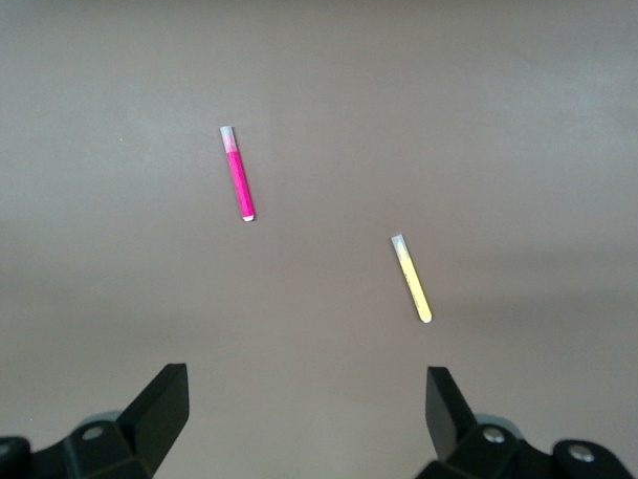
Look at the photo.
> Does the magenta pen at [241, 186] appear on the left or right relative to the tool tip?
left
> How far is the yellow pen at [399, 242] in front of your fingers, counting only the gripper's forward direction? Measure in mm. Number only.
404
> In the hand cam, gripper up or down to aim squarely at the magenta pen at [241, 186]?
up
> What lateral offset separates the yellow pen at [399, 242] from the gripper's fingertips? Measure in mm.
right 101
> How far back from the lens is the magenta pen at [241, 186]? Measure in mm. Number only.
562
